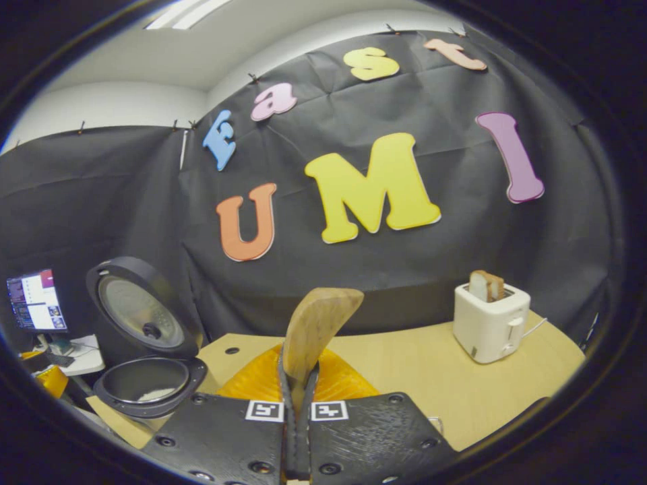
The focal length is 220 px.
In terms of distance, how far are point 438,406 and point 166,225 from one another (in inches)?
52.95

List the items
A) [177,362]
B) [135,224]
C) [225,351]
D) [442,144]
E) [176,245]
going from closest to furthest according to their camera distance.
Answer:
[177,362]
[442,144]
[225,351]
[135,224]
[176,245]

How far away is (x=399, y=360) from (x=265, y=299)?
55.0 cm

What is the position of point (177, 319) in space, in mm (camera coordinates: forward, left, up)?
(250, 208, -123)

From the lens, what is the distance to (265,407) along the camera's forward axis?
0.06 meters

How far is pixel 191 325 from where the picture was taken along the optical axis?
270mm

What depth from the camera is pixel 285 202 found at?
0.76 metres

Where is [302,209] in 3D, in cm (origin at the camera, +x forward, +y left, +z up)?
(73.4, 6.8, 12.8)

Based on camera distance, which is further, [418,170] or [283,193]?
[283,193]

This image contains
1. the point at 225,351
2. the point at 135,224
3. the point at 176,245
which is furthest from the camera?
the point at 176,245

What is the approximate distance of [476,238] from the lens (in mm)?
500

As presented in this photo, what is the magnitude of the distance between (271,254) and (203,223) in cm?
47.4

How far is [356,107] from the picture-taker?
621 mm

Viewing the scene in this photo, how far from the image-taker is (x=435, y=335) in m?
0.53

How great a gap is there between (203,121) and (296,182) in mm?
920

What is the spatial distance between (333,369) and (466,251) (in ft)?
1.87

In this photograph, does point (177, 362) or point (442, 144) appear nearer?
point (177, 362)

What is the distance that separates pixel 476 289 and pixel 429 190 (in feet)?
1.03

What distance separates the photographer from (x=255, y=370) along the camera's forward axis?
0.307 feet

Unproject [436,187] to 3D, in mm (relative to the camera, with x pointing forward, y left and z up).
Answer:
(537, -311, 175)

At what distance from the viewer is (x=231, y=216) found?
88.5cm

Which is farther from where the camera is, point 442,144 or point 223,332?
point 223,332

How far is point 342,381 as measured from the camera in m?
0.09
